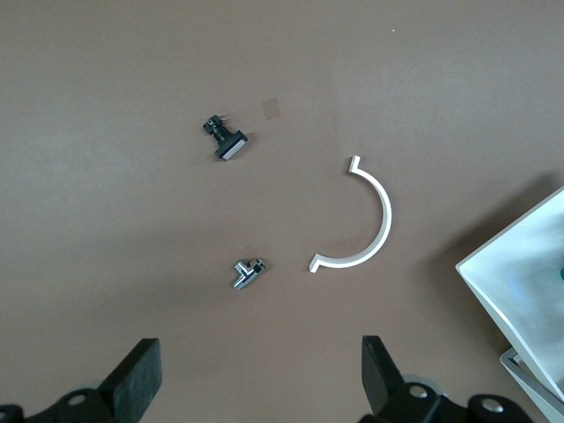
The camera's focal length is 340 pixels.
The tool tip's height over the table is 39 centimeters.
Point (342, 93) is 0 centimeters above the table.
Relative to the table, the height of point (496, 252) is 6 centimeters.
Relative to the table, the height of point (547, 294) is 2 centimeters.
